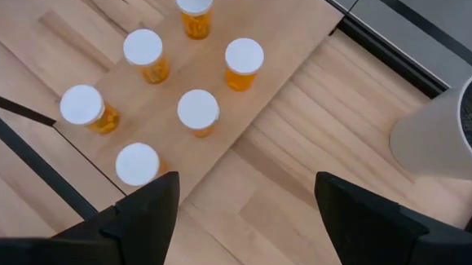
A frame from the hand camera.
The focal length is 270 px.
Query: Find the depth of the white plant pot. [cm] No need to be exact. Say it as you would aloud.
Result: thirty-two centimetres
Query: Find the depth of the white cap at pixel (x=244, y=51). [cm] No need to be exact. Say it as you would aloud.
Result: thirty-one centimetres
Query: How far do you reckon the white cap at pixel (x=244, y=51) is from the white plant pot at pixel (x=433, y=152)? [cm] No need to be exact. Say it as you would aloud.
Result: twenty-six centimetres
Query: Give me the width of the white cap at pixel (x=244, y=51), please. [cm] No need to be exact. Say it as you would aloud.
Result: four centimetres
